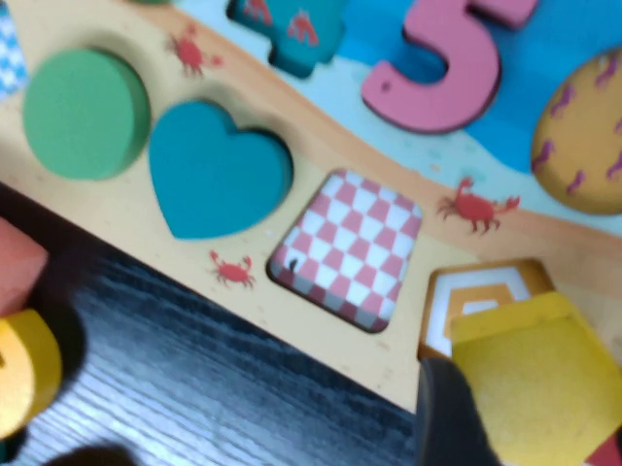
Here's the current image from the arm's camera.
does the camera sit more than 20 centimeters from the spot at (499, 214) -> No.
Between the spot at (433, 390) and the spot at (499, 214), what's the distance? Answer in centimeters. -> Around 3.1 centimeters.
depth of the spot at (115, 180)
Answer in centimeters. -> Around 11.2 centimeters.
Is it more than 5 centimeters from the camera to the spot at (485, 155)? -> Yes.
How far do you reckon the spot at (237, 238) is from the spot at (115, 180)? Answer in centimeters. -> Around 2.6 centimeters.
